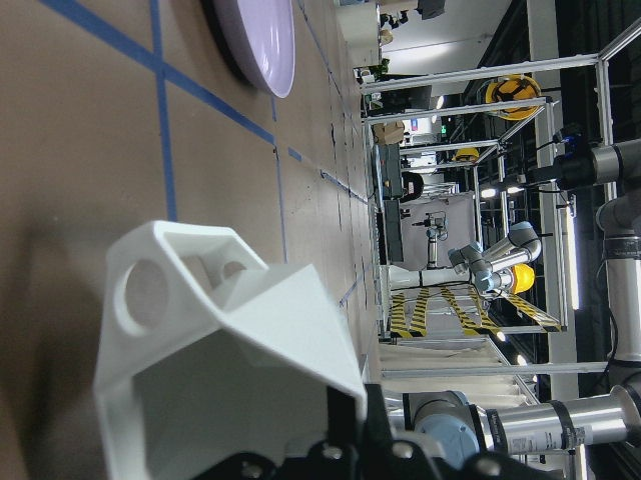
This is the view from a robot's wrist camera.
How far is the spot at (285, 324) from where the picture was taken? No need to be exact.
15 cm
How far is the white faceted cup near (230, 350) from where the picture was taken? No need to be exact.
17 cm
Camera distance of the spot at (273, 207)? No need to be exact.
46 cm
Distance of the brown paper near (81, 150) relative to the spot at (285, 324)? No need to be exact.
11 cm
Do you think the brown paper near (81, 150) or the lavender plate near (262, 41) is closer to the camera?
the brown paper
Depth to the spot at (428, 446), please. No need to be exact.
13 cm
